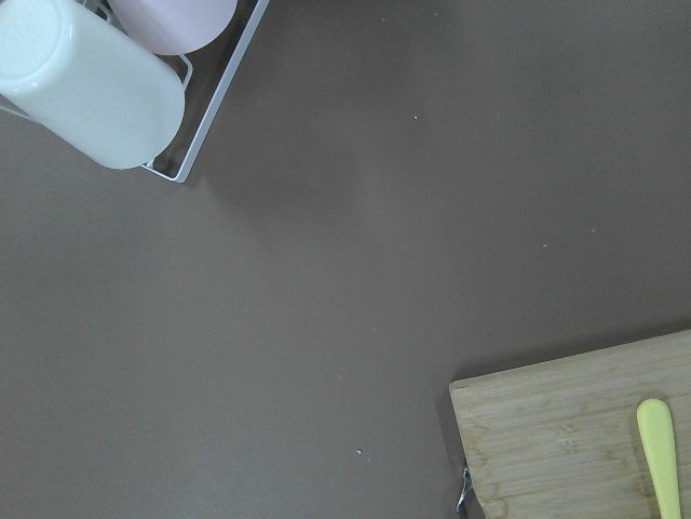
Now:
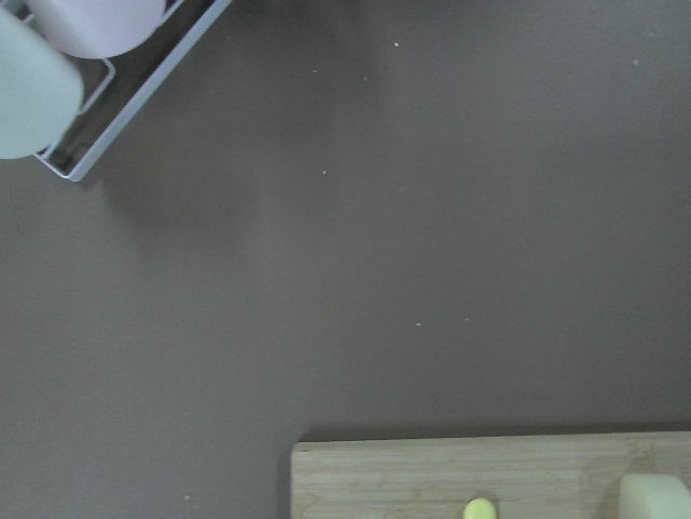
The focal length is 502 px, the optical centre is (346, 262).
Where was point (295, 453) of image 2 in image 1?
[454, 391]
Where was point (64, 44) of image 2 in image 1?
[158, 46]
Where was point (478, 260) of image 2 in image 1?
[594, 164]
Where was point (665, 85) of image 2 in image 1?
out of view
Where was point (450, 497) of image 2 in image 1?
[619, 404]
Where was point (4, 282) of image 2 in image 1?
[141, 292]
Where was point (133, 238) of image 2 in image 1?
[248, 224]
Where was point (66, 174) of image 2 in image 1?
[173, 177]
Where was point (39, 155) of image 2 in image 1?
[144, 164]
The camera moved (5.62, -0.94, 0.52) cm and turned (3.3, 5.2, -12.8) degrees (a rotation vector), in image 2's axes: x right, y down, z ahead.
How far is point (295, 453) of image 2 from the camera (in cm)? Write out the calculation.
Same point in image 1: (454, 391)
Lens distortion: small
Without the rotation = (454, 391) rotated by (-3.3, -5.2, 12.8) degrees = (375, 436)
Shift in x = 375 − 295 = 80 px
Pixels from centre = 375 − 346 = 29 px
Depth = (focal length × move right − pixels from centre × move ahead) ÷ shift = (502 × 5.62 − 29 × 0.52) ÷ 80 = (2821.24 − 15.08) ÷ 80 = 2806.16 ÷ 80 = 35.1 cm
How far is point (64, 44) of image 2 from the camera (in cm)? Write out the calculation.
Same point in image 1: (158, 46)
Lens distortion: small
Without the rotation = (158, 46) rotated by (-3.3, -5.2, 12.8) degrees = (161, 31)
Shift in x = 161 − 64 = 97 px
Pixels from centre = 161 − 346 = -185 px
Depth = (focal length × move right − pixels from centre × move ahead) ÷ shift = (502 × 5.62 − (-185) × 0.52) ÷ 97 = (2821.24 − (-96.2)) ÷ 97 = 2917.44 ÷ 97 = 30.1 cm
